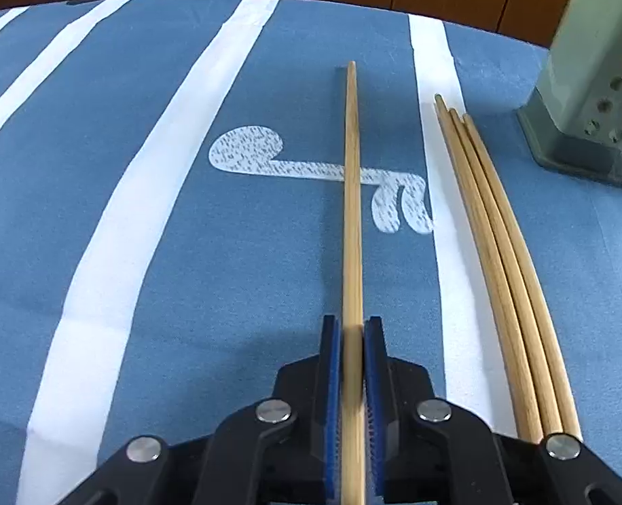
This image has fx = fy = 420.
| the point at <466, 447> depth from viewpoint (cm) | 6.5 |
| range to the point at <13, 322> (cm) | 12.3 |
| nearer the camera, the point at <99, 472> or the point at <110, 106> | point at <99, 472> |
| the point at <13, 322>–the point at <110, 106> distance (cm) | 12.6 |
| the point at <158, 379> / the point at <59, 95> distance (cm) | 18.4 |
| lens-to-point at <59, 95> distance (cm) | 20.1 |
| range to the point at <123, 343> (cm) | 12.5 |
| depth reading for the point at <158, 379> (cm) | 11.9 |
